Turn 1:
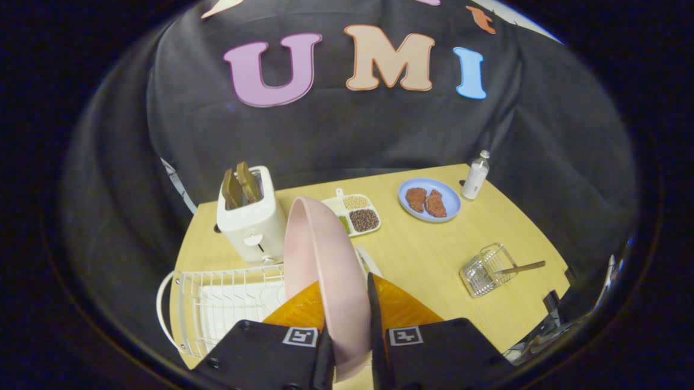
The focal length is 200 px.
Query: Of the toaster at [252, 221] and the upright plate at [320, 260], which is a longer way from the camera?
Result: the toaster
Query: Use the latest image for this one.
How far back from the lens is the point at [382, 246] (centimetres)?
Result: approx. 45.7 cm
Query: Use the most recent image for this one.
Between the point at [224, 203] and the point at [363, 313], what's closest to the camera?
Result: the point at [363, 313]
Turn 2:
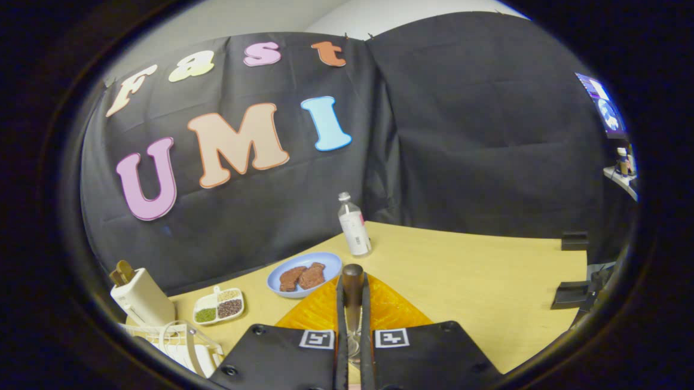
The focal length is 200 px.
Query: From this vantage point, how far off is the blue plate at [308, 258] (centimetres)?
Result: approx. 56.0 cm
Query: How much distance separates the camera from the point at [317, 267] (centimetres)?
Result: approx. 49.1 cm
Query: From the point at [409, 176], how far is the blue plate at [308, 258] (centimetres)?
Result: approx. 80.6 cm
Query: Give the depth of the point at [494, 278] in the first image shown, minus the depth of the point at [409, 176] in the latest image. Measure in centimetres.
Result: -83.4 cm
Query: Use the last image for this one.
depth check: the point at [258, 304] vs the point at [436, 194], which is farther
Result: the point at [436, 194]
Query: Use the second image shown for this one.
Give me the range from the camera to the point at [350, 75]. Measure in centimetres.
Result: approx. 97.5 cm
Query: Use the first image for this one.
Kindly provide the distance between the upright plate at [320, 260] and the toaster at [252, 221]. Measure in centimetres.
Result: approx. 25.1 cm
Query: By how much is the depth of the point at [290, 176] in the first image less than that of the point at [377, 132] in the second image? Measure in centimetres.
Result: 26.2 cm
